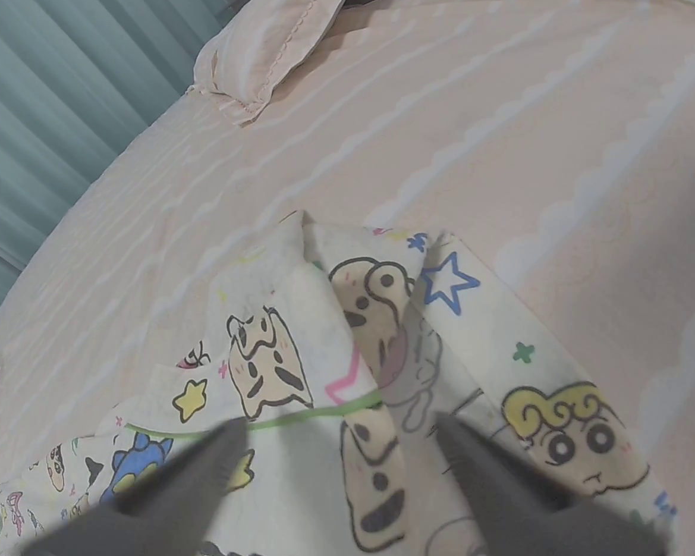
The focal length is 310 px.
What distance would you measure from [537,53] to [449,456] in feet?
0.939

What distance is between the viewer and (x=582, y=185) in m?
0.124

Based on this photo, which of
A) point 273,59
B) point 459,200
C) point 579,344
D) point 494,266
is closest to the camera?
point 579,344

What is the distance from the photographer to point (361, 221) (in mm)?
176

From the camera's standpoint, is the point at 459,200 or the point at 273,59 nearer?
the point at 459,200

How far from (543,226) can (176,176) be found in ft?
1.375

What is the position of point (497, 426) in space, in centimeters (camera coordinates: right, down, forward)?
(5.1, 5.0, 9.3)

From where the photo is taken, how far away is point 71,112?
936mm

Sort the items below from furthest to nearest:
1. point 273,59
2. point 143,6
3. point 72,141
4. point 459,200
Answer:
point 72,141 → point 143,6 → point 273,59 → point 459,200

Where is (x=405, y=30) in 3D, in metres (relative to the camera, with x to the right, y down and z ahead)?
(0.077, -0.310, 0.316)

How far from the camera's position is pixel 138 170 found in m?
0.539

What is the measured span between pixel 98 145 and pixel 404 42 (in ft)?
4.891

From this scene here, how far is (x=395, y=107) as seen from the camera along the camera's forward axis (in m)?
0.226

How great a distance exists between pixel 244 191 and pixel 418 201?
161 mm

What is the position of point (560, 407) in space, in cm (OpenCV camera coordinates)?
(7.0, 4.3, 8.5)

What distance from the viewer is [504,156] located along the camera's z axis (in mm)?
153

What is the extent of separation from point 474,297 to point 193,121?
0.613m

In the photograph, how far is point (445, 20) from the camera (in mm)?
287

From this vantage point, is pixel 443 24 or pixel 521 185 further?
pixel 443 24

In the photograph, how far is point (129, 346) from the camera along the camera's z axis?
0.211 metres

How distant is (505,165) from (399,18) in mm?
357

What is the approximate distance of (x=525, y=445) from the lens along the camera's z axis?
85mm

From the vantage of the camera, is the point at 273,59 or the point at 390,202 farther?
the point at 273,59
